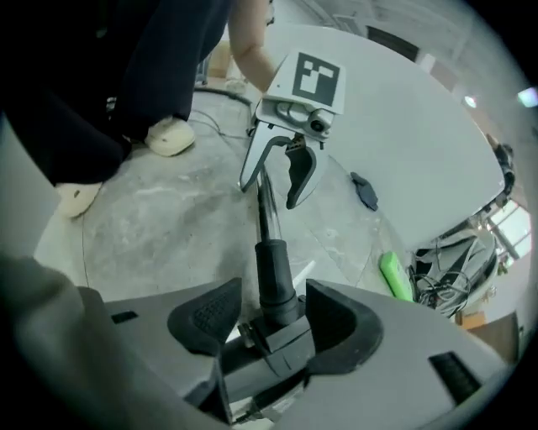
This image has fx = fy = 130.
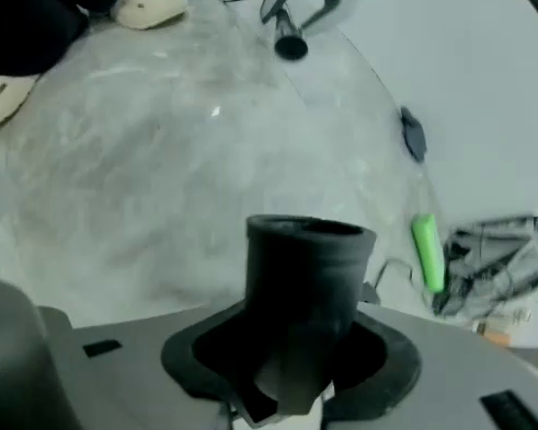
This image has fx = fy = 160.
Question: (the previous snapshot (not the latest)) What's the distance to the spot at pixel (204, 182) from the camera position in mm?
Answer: 242 millimeters.

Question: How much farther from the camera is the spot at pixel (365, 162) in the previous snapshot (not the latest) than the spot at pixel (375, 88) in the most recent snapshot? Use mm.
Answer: 112 millimeters.

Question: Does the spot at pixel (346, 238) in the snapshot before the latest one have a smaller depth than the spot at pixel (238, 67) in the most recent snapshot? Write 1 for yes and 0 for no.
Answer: 0

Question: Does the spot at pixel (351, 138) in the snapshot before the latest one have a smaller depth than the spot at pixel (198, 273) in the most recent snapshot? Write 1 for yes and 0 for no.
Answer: 0

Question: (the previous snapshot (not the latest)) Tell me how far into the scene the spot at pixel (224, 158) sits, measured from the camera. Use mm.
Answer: 297 millimeters.

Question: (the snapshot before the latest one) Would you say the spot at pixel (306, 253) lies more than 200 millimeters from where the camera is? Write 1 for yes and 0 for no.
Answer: 1

